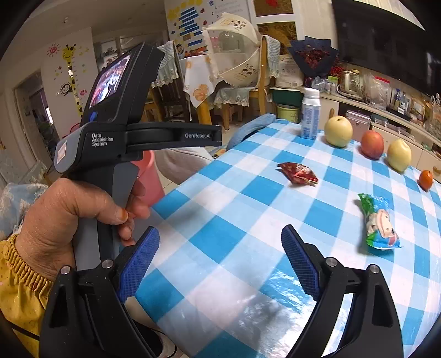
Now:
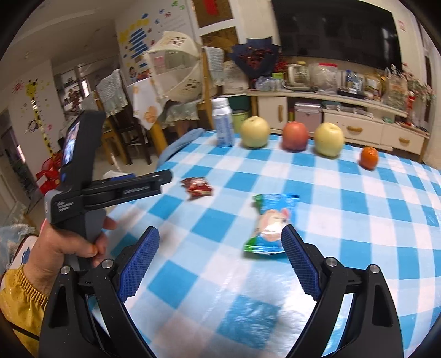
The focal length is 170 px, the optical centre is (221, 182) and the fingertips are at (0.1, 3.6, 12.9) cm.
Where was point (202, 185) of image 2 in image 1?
[309, 173]
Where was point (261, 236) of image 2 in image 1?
[379, 233]
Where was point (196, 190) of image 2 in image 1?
[302, 177]
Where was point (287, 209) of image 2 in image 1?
[388, 211]
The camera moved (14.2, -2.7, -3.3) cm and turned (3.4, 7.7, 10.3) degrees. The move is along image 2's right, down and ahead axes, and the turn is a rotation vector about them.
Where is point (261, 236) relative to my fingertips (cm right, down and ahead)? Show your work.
Match in image 1: (379, 233)
Lens distortion: too large to triangulate
Depth by eye ≈ 19.8 cm
Right of the camera ≈ 4.9 cm
Down from the camera ≈ 6.6 cm
From the fingertips = (right, down, depth) - fingertips = (4.9, 6.6, 19.8) - (0.1, 3.6, 12.9) = (4.8, 3.0, 6.9) cm
Between the fingers? no
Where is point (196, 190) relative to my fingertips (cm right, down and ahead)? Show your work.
Match in image 1: (302, 177)
Lens distortion: too large to triangulate
Depth by eye ≈ 30.6 cm
Right of the camera ≈ -4.7 cm
Down from the camera ≈ 1.4 cm
From the fingertips = (right, down, depth) - fingertips = (-4.7, 1.4, 30.6) - (0.1, 3.6, 12.9) = (-4.8, -2.2, 17.7) cm
Between the fingers? no
